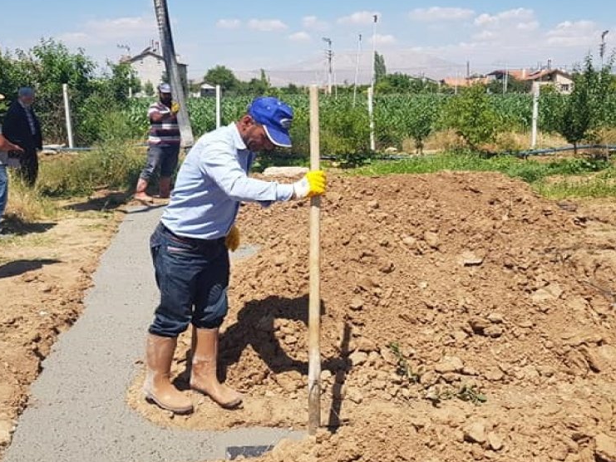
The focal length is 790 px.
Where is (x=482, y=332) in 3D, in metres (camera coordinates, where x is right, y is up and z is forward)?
(1.08, -0.63, 5.00)

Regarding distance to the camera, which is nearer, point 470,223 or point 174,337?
point 174,337

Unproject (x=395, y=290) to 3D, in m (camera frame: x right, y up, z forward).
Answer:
(0.57, -0.39, 5.25)

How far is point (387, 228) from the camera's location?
23.0ft

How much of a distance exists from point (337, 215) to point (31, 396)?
147 inches

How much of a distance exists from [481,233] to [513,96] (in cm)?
2728

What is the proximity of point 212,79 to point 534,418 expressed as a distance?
237 feet

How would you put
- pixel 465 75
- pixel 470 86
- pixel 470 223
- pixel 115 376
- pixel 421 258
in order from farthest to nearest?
pixel 465 75
pixel 470 86
pixel 470 223
pixel 421 258
pixel 115 376

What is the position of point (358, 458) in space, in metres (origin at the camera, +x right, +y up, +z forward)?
(0.21, -0.97, 3.41)

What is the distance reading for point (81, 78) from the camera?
18901 mm

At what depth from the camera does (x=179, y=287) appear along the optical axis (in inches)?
157

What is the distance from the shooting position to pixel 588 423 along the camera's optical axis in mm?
3804

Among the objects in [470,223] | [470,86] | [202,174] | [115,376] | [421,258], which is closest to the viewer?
[202,174]

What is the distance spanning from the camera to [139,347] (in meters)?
5.21

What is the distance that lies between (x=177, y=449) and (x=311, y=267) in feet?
3.62

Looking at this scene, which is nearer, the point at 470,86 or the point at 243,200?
the point at 243,200

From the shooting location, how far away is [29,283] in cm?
649

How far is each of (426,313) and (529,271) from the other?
1246 mm

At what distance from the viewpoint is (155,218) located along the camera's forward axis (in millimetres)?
9935

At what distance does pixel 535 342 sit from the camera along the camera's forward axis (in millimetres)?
4892

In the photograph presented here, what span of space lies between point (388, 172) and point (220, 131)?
10.1 metres

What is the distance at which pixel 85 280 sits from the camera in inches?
267

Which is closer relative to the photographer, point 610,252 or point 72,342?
point 72,342
